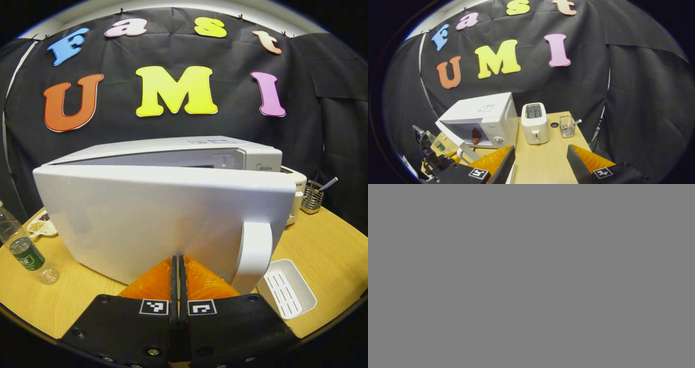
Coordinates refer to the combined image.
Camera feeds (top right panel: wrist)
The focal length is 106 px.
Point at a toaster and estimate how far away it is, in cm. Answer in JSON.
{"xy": [534, 123], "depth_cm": 49.4}
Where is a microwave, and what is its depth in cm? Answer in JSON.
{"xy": [489, 112], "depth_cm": 43.7}
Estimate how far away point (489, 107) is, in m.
0.48
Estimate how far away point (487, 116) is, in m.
0.40
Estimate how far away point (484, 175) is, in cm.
6.1
